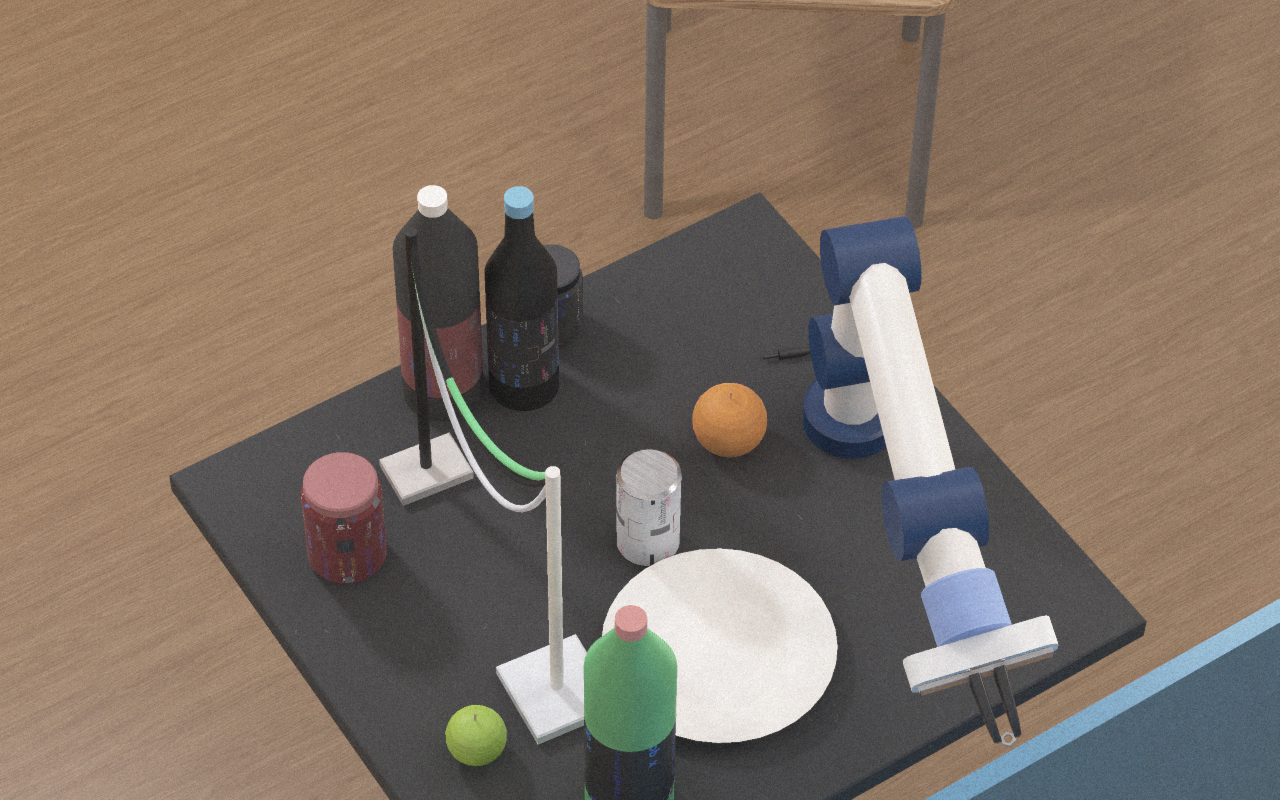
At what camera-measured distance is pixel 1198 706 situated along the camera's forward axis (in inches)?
118.87

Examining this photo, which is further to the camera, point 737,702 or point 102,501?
point 102,501

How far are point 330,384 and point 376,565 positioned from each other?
1273 mm

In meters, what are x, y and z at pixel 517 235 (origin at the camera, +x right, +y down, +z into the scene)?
(-0.126, -0.169, 3.514)

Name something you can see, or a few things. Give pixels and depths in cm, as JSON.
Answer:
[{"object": "bottle", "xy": [630, 712], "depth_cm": 319.2}, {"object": "plate", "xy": [736, 640], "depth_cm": 350.9}]

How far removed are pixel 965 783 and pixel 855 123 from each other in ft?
7.719

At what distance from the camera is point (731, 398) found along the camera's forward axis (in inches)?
142.45

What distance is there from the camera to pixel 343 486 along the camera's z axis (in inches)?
136.79

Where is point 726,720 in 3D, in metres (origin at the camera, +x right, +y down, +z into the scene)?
(0.087, 0.321, 3.440)

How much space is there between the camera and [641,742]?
3234 mm

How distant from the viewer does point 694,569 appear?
11.655 feet

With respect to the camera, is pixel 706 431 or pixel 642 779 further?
pixel 706 431

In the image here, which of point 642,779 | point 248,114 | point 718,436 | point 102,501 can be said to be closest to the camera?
point 642,779

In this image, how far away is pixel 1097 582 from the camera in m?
3.564

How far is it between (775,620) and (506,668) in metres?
0.283

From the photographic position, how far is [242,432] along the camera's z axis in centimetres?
474.2

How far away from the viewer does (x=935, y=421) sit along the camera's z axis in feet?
10.932

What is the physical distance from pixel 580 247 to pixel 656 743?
5.915 ft
